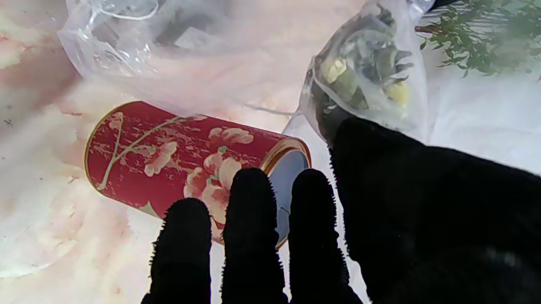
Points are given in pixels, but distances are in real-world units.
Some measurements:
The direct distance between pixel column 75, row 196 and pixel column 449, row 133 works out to 19.5 inches.
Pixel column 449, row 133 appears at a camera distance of 19.9 inches.
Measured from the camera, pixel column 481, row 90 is 21.4 inches away.
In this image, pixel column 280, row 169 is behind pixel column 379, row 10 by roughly 5.7 inches.
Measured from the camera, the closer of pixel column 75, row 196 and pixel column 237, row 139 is pixel column 237, row 139.
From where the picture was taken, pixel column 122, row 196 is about 12.3 inches away.
